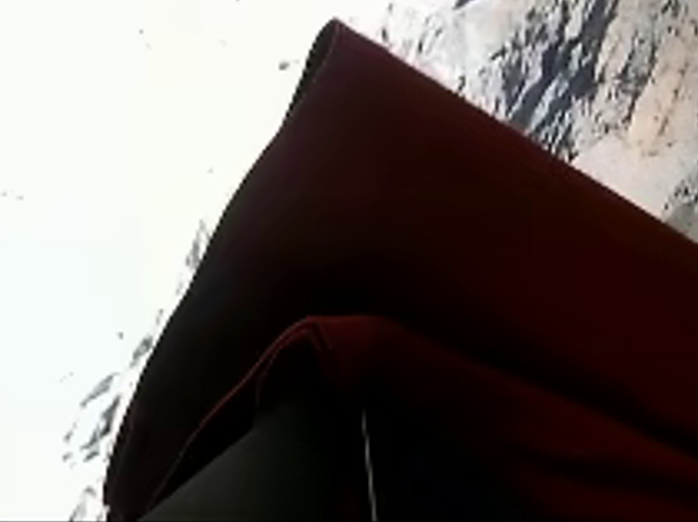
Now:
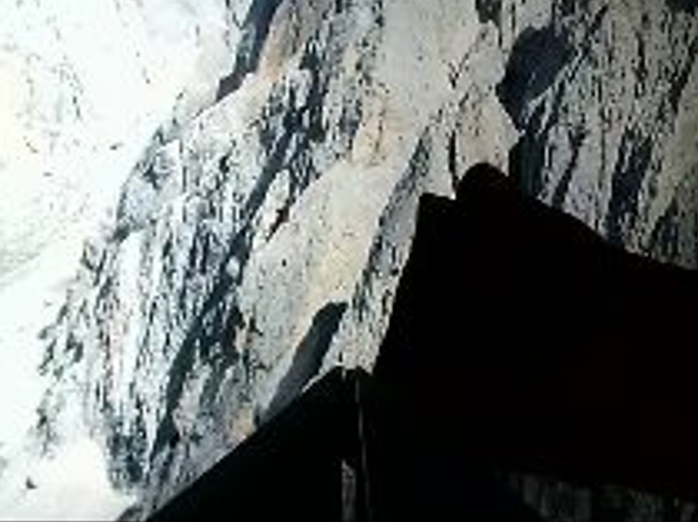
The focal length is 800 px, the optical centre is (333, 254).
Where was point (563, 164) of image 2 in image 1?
out of view
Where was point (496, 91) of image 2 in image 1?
out of view
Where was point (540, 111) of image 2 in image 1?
out of view
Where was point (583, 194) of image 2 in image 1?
out of view
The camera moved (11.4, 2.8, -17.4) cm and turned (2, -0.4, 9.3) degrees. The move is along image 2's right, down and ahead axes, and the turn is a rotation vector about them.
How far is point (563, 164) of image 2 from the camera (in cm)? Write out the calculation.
In image 1: out of view, so can't triangulate
Depth by eye ≈ 62.5 cm
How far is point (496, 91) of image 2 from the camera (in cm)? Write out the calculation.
In image 1: out of view, so can't triangulate
Depth by eye ≈ 59.5 cm
